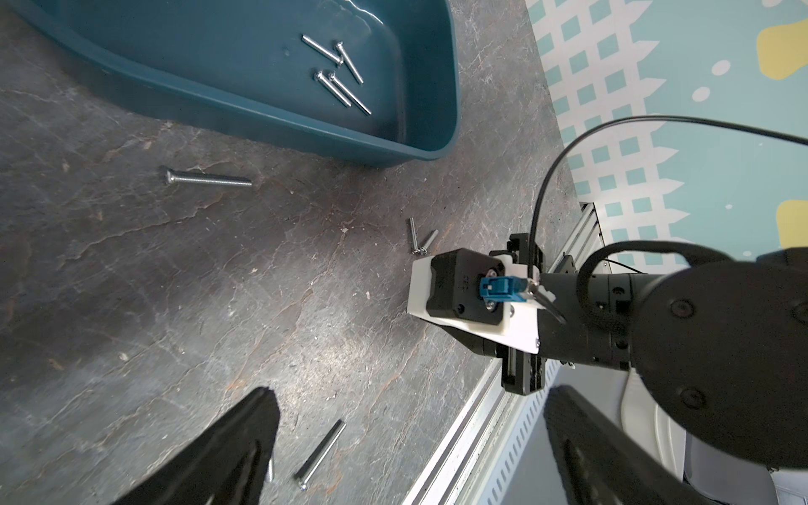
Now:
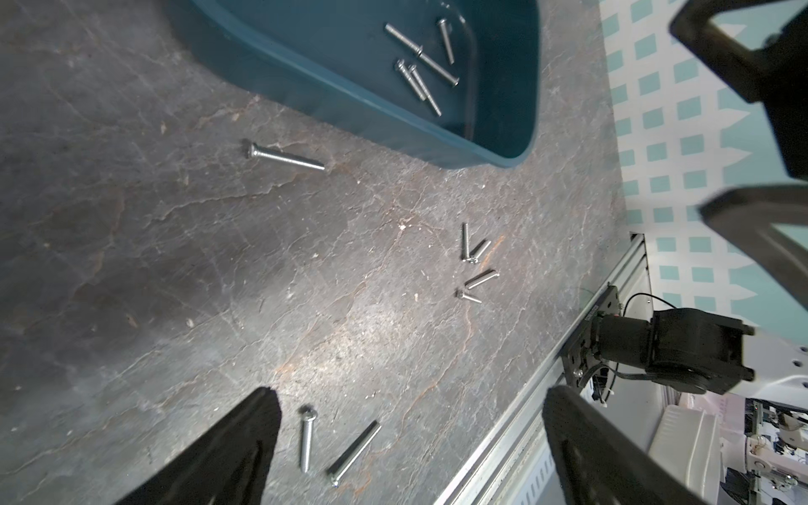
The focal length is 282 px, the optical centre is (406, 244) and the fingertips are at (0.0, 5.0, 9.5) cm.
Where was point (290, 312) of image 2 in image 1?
[234, 329]
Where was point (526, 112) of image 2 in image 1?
[449, 107]
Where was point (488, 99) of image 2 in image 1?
[415, 96]
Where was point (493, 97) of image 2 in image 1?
[419, 94]
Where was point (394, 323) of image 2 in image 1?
[348, 324]
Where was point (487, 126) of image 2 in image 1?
[416, 121]
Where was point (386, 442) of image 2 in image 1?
[354, 439]
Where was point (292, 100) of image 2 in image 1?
[204, 123]
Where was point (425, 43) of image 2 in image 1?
[344, 49]
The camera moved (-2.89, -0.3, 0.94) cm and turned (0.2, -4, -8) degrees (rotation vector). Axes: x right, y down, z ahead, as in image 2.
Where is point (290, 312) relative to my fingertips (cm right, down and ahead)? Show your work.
In image 1: (234, 329)
Lens distortion: small
With the camera's turn undone = (234, 329) rotated by (-0.2, 4, 8) degrees = (250, 304)
Shift in x = 250 - 290 = -40 px
Pixels from centre = 250 - 406 = -156 px
Depth = (focal length * move right - pixels from centre * move ahead) / shift = (282 * (-2.89) - (-156) * 0.94) / (-40) = (-814.98 - (-146.64)) / (-40) = -668.34 / (-40) = 16.7 cm
Right of the camera ≈ -6.9 cm
Down from the camera ≈ 3.7 cm
Offset = (right, down, depth) - fingertips = (-6.9, 3.7, 16.7) - (0.0, 5.0, 9.5) = (-6.9, -1.3, 7.2) cm
Is that point where the fingertips would close? no
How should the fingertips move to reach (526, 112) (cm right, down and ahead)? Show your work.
In image 1: (449, 107)
Lens distortion: small
With the camera's turn undone = (449, 107) rotated by (-0.2, 4, 8) degrees = (488, 115)
Shift in x = 488 - 526 = -38 px
Pixels from centre = 488 - 406 = 82 px
Depth = (focal length * move right - pixels from centre * move ahead) / shift = (282 * (-2.89) - 82 * 0.94) / (-38) = (-814.98 - 77.08) / (-38) = -892.06 / (-38) = 23.5 cm
Right of the camera ≈ 10.0 cm
Down from the camera ≈ -10.4 cm
Offset = (right, down, depth) - fingertips = (10.0, -10.4, 23.5) - (0.0, 5.0, 9.5) = (10.0, -15.4, 14.0) cm
Is that point where the fingertips would close? no
